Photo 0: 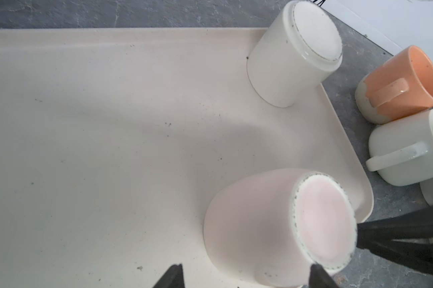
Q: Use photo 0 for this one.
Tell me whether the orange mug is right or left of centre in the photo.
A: right
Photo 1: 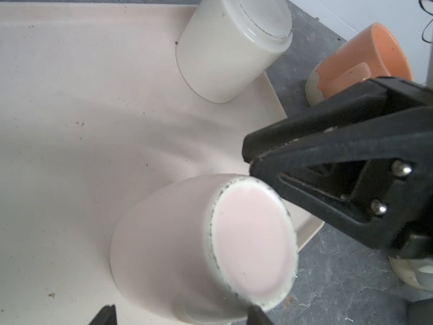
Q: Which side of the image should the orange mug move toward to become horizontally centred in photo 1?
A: left
